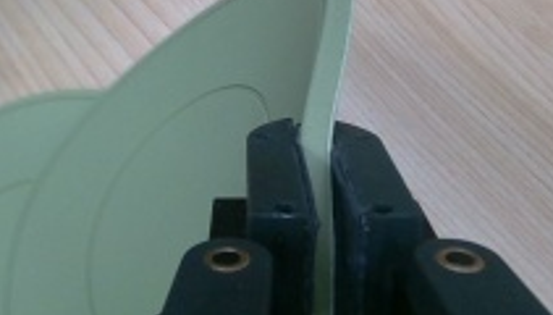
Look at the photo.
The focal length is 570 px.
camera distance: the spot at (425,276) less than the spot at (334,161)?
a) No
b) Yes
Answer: b
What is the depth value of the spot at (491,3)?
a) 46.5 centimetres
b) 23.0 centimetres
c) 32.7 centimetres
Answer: b
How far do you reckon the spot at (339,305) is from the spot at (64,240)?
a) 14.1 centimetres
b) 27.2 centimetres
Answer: a
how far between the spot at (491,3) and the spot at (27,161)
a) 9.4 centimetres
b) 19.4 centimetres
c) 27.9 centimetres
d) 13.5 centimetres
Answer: b
